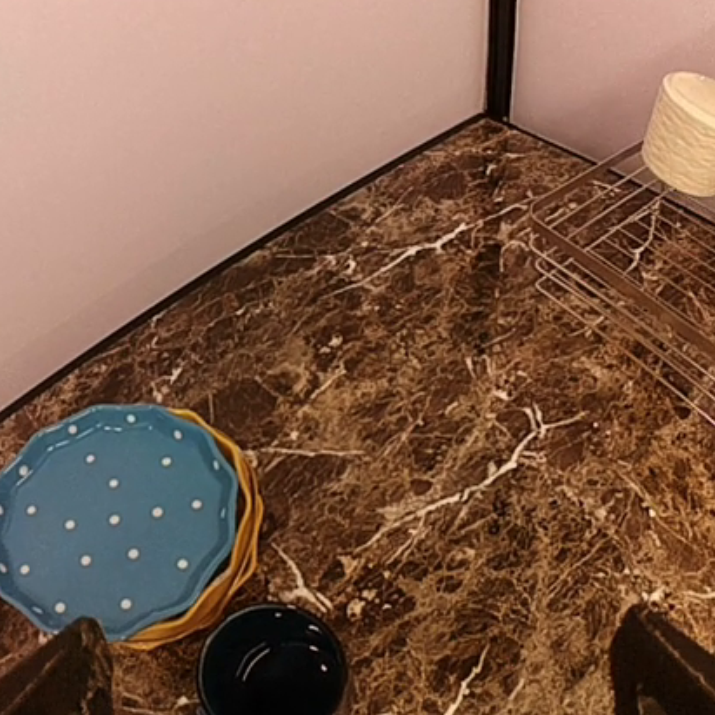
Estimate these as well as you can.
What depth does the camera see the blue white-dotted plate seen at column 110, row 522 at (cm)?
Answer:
The camera is 39.2 cm from the blue white-dotted plate.
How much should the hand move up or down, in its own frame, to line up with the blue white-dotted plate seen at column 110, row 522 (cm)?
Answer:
The TCP, moving up or down in gripper coordinates to center on the blue white-dotted plate seen at column 110, row 522, needs to go 19.3 cm down.
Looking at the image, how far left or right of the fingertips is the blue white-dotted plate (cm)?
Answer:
About 17.5 cm left, I think.
